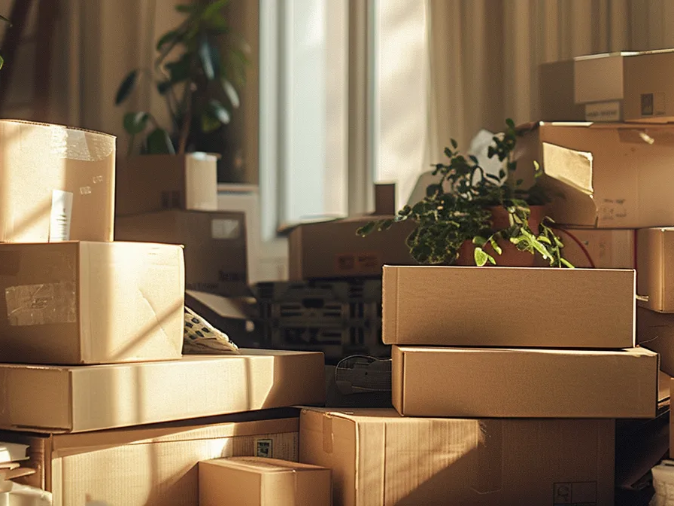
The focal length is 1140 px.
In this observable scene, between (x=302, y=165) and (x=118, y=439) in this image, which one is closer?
(x=118, y=439)

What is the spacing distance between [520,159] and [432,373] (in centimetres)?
87

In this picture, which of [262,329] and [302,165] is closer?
[262,329]

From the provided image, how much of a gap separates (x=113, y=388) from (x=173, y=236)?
5.31 feet

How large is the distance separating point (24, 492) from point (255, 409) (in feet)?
1.77

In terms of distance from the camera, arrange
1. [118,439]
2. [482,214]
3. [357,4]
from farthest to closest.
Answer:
1. [357,4]
2. [482,214]
3. [118,439]

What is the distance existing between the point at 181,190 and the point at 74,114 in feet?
3.28

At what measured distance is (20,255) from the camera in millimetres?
2239

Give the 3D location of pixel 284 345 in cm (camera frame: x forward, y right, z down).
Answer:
(337, -15, 27)

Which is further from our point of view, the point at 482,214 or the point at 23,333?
the point at 482,214

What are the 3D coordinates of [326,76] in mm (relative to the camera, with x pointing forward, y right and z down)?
(4682, -40, -723)

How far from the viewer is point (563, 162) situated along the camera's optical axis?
8.70 feet

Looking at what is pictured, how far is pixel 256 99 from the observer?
473 cm

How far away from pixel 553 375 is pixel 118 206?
7.06 feet

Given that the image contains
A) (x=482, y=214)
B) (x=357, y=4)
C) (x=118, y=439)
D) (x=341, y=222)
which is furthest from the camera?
(x=357, y=4)

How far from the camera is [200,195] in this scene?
3.90m

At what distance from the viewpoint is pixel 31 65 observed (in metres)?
4.57

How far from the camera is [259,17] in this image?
15.5ft

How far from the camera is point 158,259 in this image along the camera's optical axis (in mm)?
2331

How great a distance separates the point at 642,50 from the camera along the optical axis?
349 centimetres

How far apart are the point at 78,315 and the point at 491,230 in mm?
968

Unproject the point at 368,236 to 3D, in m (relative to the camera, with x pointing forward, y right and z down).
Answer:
(3.46, 0.10, -0.05)

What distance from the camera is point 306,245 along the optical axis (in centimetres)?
359
